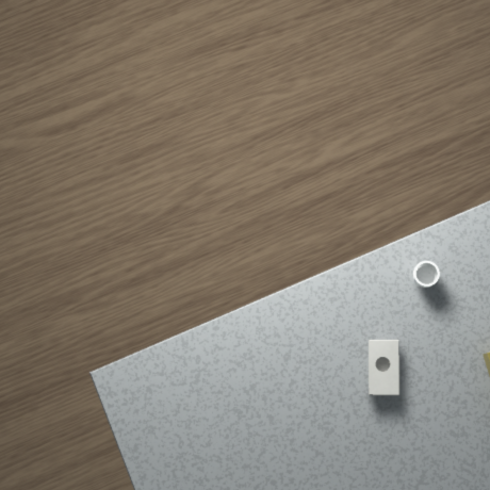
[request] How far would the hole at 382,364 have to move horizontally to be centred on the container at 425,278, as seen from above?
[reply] ~139 mm
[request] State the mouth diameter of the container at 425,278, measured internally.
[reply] ~31 mm
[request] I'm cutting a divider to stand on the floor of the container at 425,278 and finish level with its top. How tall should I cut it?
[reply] ~23 mm
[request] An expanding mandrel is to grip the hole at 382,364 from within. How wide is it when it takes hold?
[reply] ~21 mm
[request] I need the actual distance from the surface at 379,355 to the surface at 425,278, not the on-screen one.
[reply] ~129 mm
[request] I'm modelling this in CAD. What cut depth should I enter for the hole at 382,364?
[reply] ~10 mm
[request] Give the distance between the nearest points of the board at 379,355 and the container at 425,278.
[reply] ~82 mm
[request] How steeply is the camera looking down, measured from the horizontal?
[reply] ~78 deg
